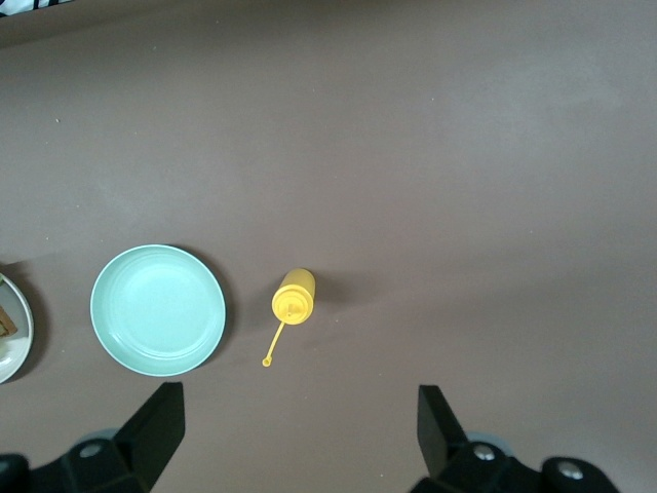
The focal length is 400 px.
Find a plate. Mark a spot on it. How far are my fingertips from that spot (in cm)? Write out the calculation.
Where the fingertips would meet: at (304, 392), depth: about 16.4 cm
Plate: at (158, 305), depth: about 59.7 cm
Ahead = object depth - fingertip depth = 59.7 - 16.4 = 43.3 cm
Right of the fingertips: about -24.9 cm
Down from the fingertips: about 2.7 cm
Straight-line distance = sqrt(ahead^2 + right^2 + down^2) = sqrt(43.3^2 + (-24.9)^2 + 2.7^2) = 50.0 cm
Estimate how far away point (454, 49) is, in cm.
56.3
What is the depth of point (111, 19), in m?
0.560
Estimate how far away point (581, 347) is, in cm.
61.1
